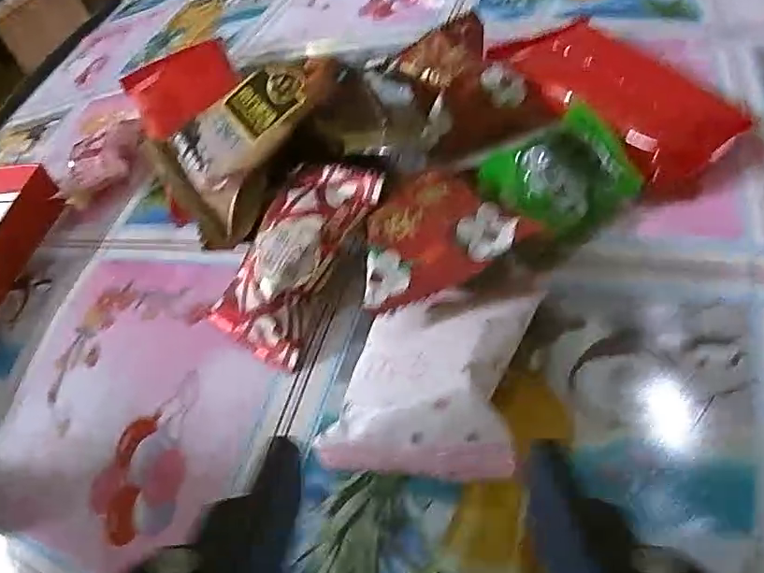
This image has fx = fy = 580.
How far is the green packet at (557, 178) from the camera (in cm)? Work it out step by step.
Physical size ≈ 3.6 cm
Opposite edges: (532, 137), (590, 229)
Apparent size = √((590 - 532)² + (229 - 137)²) = 109 px
Distance from the camera = focal length · physical size / apparent size = 580 · 3.6 / 109 = 19.2 cm
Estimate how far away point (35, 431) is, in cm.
19.4
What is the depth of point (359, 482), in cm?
15.2
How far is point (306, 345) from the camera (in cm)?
18.5
